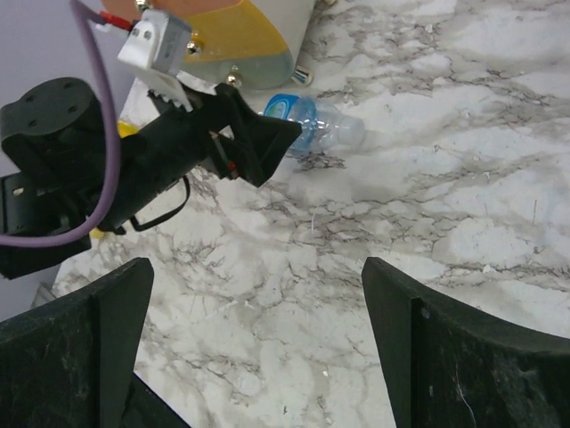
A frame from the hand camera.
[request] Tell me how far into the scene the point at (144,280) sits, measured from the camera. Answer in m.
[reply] 0.138
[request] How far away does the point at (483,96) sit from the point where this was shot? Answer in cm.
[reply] 39.7
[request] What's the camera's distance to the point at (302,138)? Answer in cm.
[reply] 49.9
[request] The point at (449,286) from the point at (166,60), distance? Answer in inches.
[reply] 12.5
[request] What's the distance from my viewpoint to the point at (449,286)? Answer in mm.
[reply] 368
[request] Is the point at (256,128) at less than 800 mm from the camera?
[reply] yes
